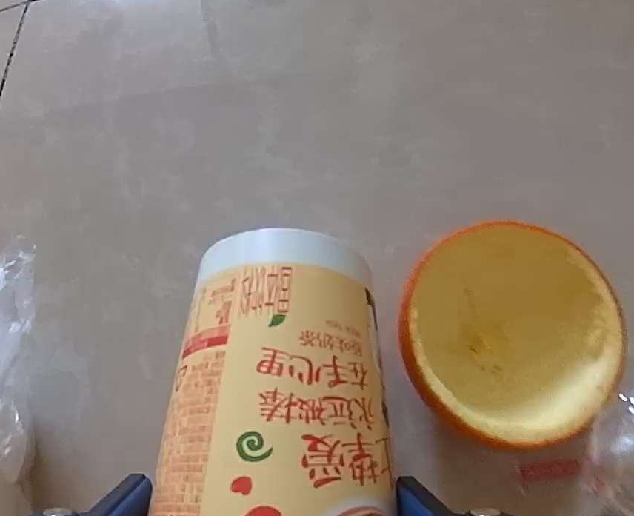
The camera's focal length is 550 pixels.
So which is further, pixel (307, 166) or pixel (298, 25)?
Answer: pixel (298, 25)
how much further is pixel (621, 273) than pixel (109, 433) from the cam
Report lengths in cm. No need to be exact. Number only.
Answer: 3
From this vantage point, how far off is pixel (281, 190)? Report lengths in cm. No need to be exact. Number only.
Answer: 24
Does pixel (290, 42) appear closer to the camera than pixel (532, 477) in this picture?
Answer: No
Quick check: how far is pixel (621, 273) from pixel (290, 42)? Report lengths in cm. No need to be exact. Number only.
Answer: 20
